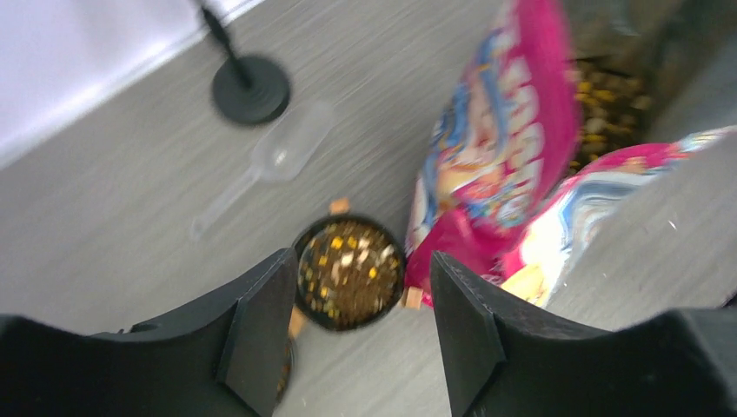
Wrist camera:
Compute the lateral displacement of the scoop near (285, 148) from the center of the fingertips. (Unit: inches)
left: 4.2 in

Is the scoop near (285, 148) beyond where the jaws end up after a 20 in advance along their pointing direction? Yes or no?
no

